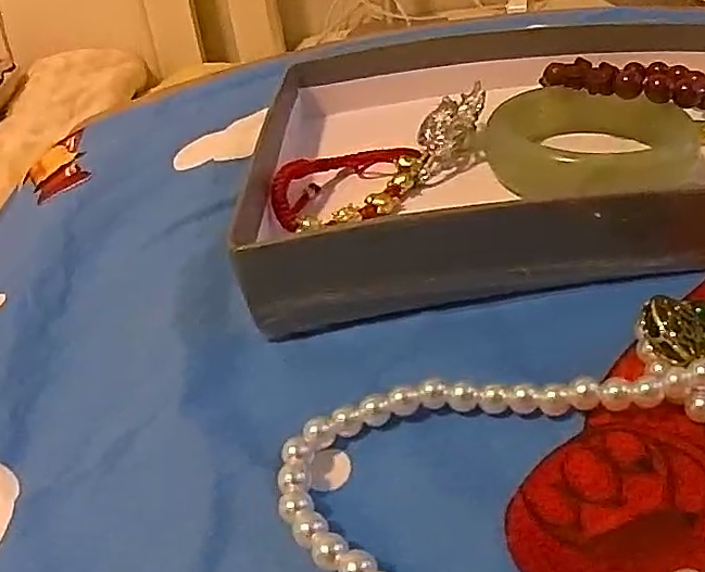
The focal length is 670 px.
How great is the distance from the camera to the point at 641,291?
0.179m

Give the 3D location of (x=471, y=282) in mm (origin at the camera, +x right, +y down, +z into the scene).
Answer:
(33, -1, 184)

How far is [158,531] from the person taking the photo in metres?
0.150

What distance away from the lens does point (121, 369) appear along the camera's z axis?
0.203 m

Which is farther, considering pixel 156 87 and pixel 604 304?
pixel 156 87

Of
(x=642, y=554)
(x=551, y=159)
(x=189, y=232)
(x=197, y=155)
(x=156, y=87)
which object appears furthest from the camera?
(x=156, y=87)

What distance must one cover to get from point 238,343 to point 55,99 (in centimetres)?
80.8

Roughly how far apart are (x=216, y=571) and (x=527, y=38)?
27.2cm

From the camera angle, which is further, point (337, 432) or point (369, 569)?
point (337, 432)

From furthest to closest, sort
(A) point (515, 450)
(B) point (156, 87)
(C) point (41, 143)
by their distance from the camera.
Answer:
1. (B) point (156, 87)
2. (C) point (41, 143)
3. (A) point (515, 450)

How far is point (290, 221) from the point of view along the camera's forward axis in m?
0.227

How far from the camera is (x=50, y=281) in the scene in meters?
0.258

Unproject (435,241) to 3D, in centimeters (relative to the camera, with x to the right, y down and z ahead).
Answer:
(2.1, -1.2, 17.6)

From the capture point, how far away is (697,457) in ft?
0.428

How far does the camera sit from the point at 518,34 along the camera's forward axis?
1.002 ft

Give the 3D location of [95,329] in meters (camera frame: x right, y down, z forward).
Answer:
(-0.091, 0.010, 0.225)

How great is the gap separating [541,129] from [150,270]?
0.158 metres

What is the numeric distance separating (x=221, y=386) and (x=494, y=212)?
87mm

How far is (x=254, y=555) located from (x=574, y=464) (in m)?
0.074

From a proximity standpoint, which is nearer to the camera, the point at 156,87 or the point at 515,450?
the point at 515,450

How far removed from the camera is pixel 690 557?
11.2 cm

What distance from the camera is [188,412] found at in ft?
0.589

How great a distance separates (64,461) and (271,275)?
79 mm
